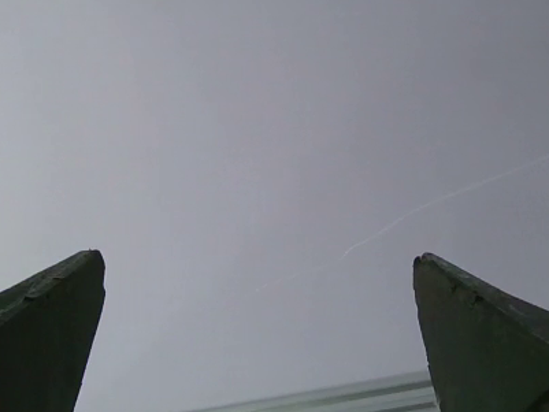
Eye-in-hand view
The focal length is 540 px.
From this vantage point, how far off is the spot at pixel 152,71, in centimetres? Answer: 42.3 cm
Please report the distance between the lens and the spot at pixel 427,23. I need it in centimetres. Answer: 39.7 cm
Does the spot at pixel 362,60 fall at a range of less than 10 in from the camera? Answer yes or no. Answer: no
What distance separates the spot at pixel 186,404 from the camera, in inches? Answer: 23.1 in
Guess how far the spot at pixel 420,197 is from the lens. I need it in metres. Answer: 0.461 m
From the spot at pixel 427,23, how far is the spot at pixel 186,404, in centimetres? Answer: 45.3 cm
